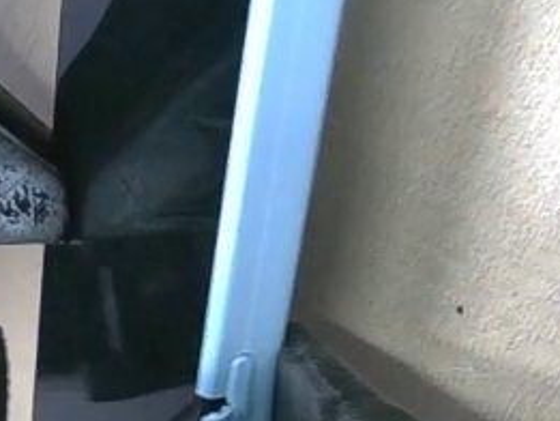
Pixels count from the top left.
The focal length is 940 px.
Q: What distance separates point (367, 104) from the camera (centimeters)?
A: 14.9 centimeters.
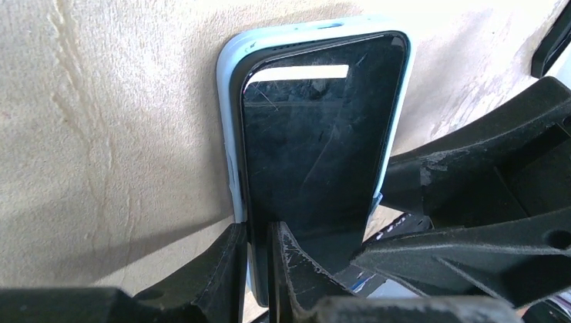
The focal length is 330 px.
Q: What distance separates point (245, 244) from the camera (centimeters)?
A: 13.8 centimeters.
